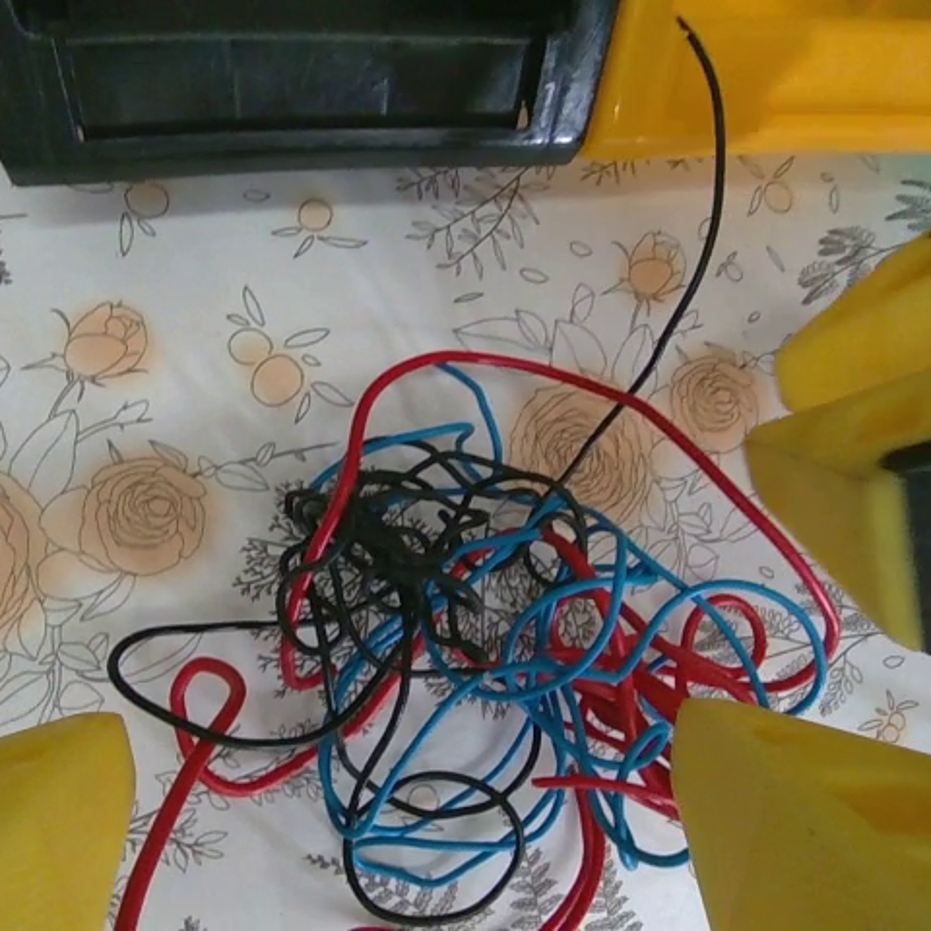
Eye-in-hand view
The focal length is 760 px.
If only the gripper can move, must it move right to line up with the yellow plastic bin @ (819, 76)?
yes
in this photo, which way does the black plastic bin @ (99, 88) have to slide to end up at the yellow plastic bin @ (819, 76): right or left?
right
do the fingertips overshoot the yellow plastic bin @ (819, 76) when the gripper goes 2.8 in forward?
no
